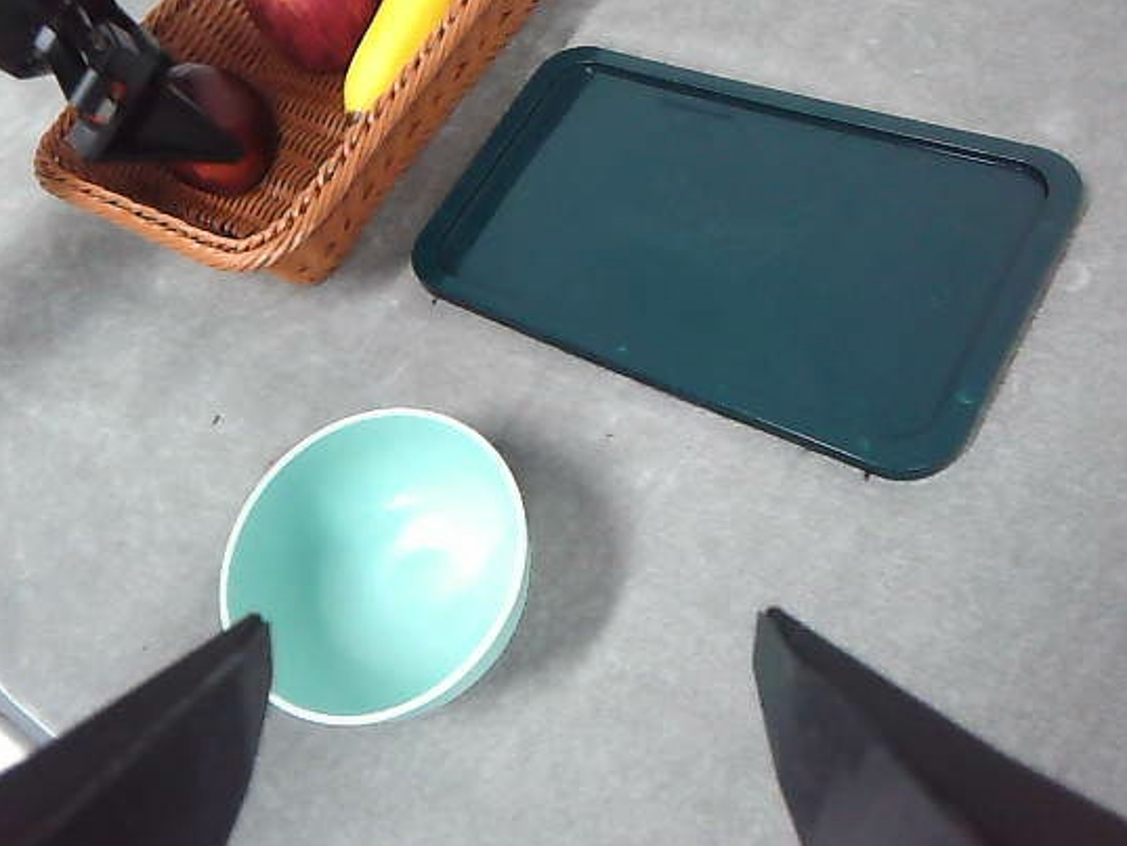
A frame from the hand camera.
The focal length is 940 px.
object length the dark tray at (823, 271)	0.267 metres.
